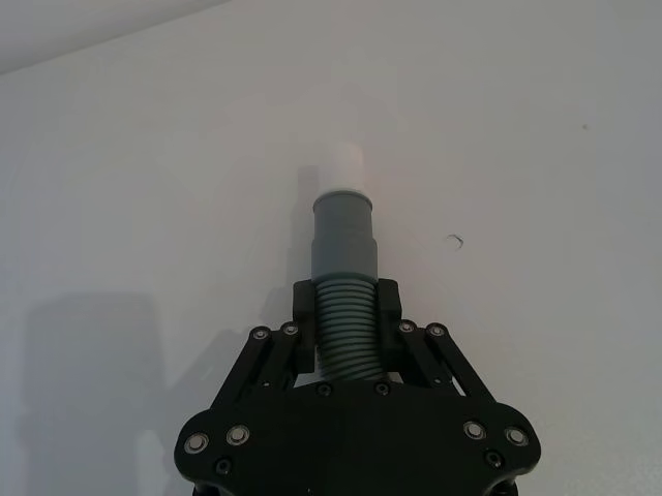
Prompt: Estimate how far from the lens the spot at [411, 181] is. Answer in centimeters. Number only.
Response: 20.2

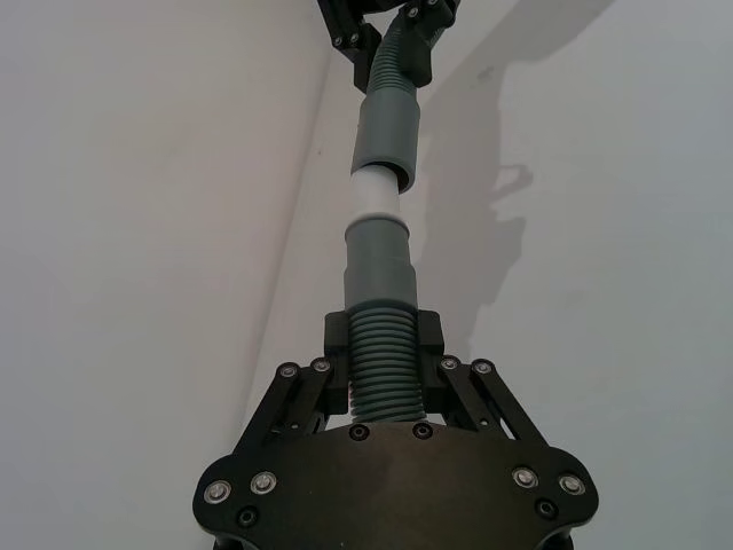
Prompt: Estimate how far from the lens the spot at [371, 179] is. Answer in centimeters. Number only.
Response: 19.7

